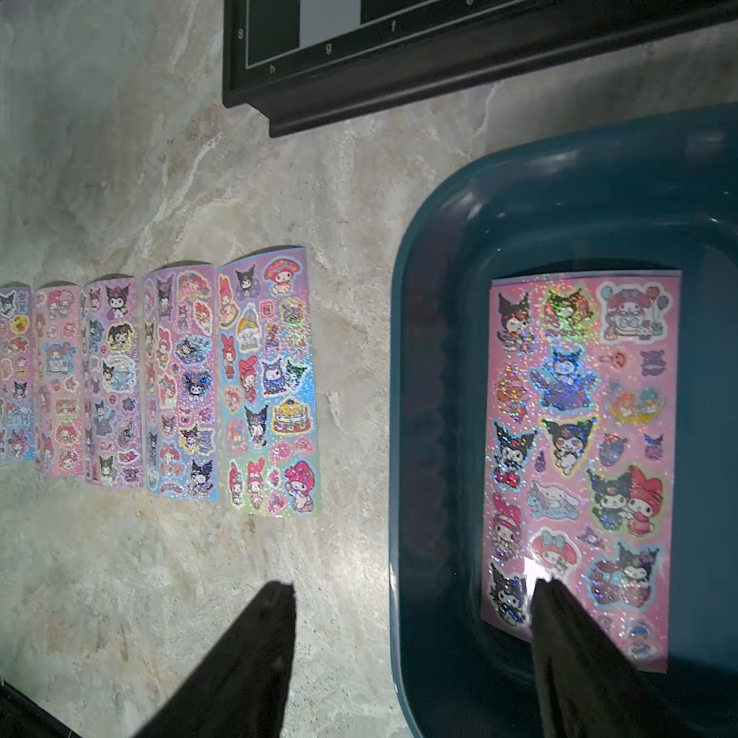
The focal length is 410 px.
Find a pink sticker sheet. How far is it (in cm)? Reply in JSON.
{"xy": [59, 329], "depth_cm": 39.0}
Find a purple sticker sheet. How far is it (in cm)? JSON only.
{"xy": [112, 441], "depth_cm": 36.0}
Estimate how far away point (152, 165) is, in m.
0.33
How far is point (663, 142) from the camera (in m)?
0.14
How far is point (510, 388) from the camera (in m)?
0.21
